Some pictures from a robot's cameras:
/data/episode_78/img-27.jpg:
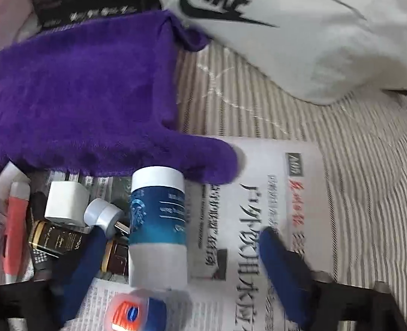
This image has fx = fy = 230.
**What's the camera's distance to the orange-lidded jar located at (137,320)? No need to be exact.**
Depth: 11 cm.

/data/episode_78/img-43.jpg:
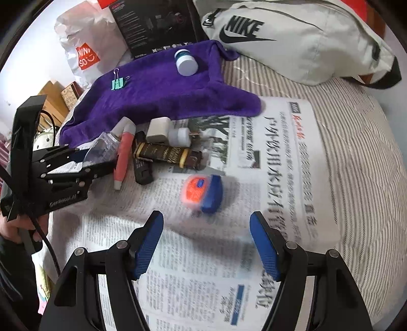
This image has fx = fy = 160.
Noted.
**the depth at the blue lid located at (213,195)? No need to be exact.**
The blue lid located at (213,195) sits about 13 cm away.

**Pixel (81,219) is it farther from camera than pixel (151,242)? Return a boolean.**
true

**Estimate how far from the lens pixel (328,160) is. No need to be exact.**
Maybe 14 cm.

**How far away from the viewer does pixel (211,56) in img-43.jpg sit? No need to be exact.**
It's 22 cm away.

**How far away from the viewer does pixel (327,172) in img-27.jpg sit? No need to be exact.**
About 19 cm.

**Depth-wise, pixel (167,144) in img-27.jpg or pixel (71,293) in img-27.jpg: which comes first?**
Pixel (71,293) in img-27.jpg is closest.

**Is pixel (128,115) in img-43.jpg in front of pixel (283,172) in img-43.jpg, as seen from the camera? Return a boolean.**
false

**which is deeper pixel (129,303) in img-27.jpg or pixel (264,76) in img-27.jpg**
Pixel (264,76) in img-27.jpg is deeper.

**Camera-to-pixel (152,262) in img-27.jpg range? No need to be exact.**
About 12 cm.

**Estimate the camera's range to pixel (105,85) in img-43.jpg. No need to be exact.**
Pixel (105,85) in img-43.jpg sits about 30 cm away.

